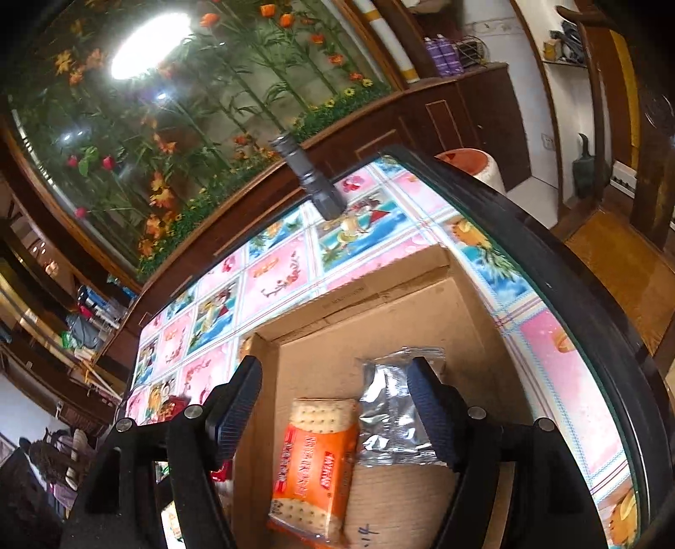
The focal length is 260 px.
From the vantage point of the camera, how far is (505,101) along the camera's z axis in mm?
825

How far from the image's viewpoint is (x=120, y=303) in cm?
122.2

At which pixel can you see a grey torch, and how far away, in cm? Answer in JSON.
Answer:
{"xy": [312, 182], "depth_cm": 35.6}

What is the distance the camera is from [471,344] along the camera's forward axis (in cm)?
17.0

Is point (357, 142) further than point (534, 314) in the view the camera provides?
Yes

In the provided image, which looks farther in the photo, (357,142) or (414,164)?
(357,142)

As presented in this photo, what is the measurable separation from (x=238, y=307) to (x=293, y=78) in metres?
1.120

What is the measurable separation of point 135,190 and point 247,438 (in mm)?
1380

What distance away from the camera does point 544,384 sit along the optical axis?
121 millimetres

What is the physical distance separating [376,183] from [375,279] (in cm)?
25.0

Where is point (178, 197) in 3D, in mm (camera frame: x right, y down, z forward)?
(-774, -472, 1068)

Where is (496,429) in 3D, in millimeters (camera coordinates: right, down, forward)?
(51, 43, 61)

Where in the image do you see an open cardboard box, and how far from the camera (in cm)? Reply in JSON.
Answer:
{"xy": [380, 321], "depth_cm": 22.9}

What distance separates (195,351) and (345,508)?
0.355 m

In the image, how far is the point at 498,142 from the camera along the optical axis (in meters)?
0.981

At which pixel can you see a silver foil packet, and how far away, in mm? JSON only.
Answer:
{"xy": [388, 414], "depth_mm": 147}

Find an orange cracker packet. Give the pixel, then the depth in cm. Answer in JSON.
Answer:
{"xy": [314, 465], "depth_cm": 15.0}

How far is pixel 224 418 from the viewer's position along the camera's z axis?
71mm

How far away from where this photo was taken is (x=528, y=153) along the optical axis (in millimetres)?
1036

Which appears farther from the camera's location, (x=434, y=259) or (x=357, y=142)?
(x=357, y=142)

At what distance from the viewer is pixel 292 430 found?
178 mm
